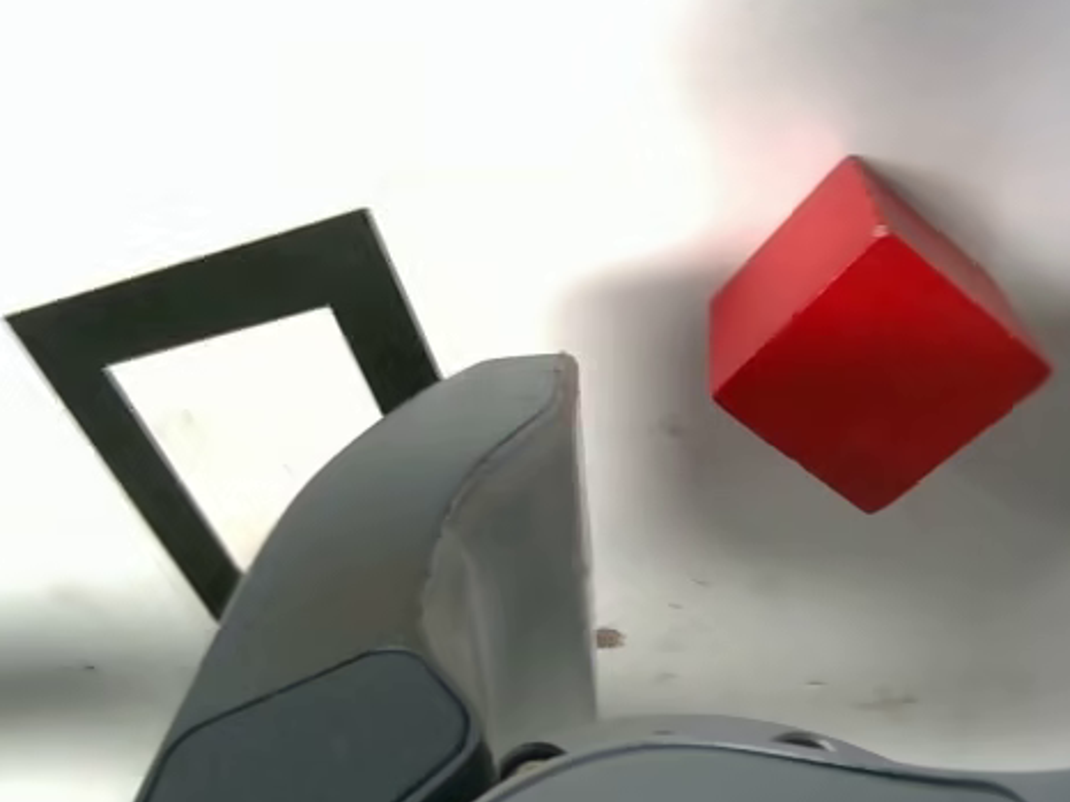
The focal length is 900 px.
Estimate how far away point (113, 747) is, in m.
0.30
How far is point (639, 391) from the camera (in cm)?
20.1
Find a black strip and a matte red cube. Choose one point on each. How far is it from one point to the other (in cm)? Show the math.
Black strip: at (329, 263), depth: about 19.3 cm
Matte red cube: at (871, 348), depth: about 14.5 cm
Difference in the image plane: about 10.3 cm
Depth difference = 19.3 - 14.5 = 4.8 cm
Distance = sqrt(difference in the image plane^2 + depth difference^2) = sqrt(10.3^2 + 4.8^2) = 11.4 cm
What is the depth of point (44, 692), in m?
0.29
